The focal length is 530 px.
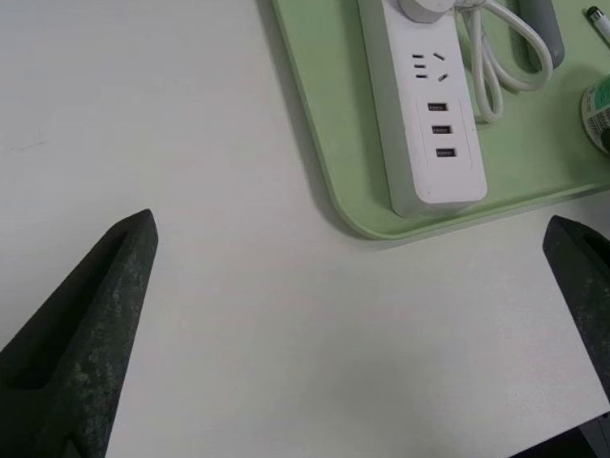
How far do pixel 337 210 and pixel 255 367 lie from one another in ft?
0.32

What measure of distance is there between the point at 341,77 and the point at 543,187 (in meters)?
0.16

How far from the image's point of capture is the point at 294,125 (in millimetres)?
311

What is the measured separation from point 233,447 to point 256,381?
0.04m

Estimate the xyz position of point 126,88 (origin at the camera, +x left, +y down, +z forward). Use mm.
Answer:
(97, -76, 287)

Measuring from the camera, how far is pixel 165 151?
0.29 meters

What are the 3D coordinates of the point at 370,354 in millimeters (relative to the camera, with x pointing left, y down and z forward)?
(-37, 71, 293)

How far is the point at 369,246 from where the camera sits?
308 millimetres

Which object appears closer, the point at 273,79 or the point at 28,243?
the point at 28,243

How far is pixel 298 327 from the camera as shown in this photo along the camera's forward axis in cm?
28.5

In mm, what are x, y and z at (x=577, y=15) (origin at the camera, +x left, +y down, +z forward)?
(-207, -161, 398)

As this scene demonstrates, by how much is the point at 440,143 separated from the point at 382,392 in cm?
14.4

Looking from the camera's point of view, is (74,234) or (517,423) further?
(517,423)

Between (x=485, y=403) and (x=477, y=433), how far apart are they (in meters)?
0.02

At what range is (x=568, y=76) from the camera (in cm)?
38.1

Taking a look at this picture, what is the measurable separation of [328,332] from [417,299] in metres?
0.06

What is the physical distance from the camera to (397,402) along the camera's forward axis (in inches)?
11.47

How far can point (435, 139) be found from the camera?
29.8 cm

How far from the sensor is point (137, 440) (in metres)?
0.25

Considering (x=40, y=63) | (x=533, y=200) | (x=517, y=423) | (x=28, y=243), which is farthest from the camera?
(x=533, y=200)

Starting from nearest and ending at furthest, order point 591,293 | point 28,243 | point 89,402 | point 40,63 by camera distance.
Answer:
point 89,402
point 591,293
point 28,243
point 40,63

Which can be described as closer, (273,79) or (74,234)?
(74,234)

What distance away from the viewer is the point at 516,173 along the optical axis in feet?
1.14
